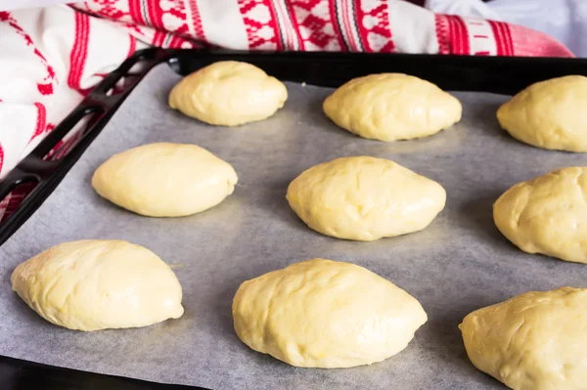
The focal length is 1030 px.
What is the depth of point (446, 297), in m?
0.598
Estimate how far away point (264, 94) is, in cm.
74.5
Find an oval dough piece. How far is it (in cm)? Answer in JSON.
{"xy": [325, 316], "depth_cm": 55.9}
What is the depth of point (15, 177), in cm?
65.7
